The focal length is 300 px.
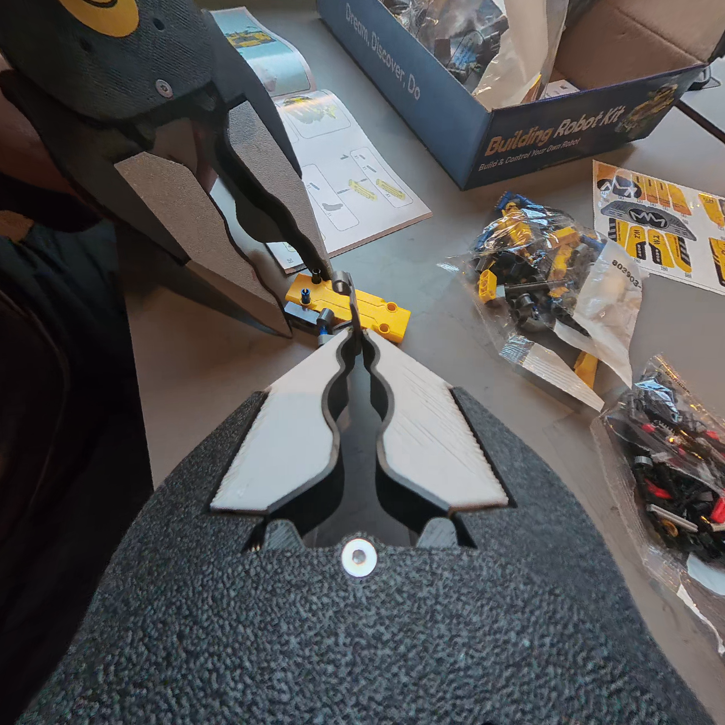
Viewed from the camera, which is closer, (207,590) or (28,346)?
(207,590)

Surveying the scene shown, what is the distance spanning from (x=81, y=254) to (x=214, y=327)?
255mm

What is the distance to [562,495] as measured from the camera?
0.07 metres

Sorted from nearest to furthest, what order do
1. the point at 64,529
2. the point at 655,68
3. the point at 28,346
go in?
the point at 64,529, the point at 28,346, the point at 655,68

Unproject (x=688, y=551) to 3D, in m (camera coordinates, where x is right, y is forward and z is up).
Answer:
(0.161, 0.151, -0.093)

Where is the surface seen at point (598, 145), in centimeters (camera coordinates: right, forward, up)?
(21.7, 28.2, 20.0)

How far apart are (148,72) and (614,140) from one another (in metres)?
0.37

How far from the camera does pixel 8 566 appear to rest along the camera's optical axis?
0.18 metres

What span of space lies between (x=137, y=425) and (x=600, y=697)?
309 millimetres

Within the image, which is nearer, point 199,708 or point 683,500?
point 199,708

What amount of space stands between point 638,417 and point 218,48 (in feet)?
0.90

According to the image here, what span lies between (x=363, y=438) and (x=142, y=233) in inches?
5.35

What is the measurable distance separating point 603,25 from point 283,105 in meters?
0.34

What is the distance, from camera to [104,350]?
0.920 ft

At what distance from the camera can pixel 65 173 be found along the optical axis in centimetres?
11.1

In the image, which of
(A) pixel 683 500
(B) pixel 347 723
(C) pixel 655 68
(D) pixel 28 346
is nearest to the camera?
(B) pixel 347 723

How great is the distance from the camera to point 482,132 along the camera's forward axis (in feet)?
0.71

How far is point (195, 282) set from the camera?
193 millimetres

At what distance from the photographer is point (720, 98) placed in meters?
0.37

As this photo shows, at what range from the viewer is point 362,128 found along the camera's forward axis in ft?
0.91

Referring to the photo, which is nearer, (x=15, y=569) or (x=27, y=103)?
(x=27, y=103)

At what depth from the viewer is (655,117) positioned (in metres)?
0.28

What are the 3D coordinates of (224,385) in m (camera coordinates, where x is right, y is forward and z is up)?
(-0.076, 0.168, -0.012)
